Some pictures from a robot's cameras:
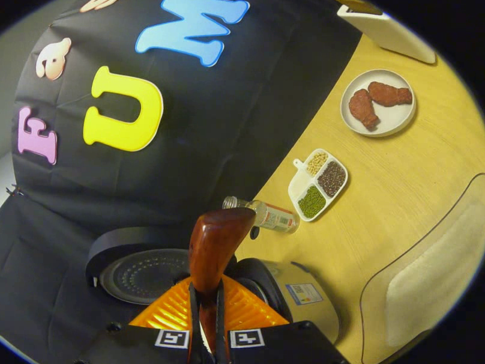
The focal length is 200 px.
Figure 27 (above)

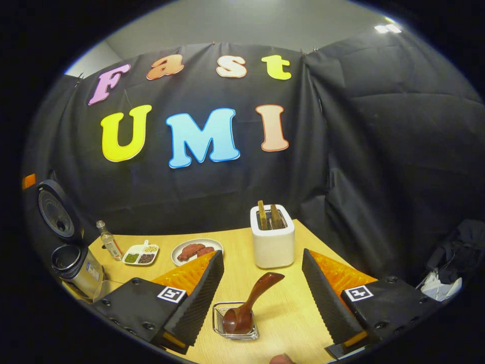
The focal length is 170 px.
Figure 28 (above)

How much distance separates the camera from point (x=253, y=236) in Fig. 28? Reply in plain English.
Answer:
Depth: 42.2 cm.
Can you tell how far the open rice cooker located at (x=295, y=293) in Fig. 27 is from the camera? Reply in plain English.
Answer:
22.0 cm, roughly.
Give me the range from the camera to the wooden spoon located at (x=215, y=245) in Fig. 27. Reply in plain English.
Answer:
Estimated at 9.0 cm.
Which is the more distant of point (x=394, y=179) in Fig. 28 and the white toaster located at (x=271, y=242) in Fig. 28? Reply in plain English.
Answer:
Point (x=394, y=179) in Fig. 28 lies farther out.
